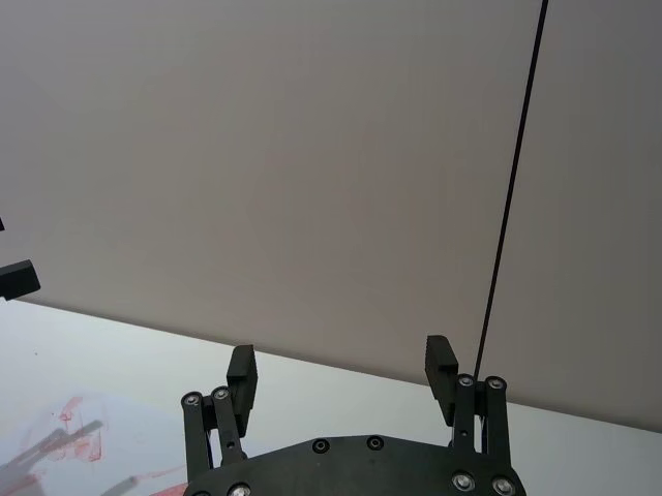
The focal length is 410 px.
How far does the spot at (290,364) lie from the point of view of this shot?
Maybe 490 mm.
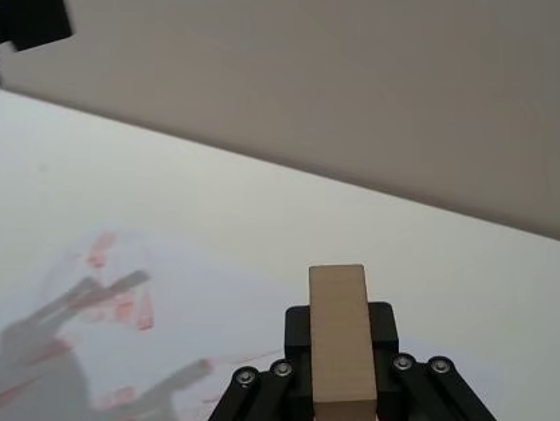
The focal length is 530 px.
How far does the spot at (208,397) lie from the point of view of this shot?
Maybe 296 mm.
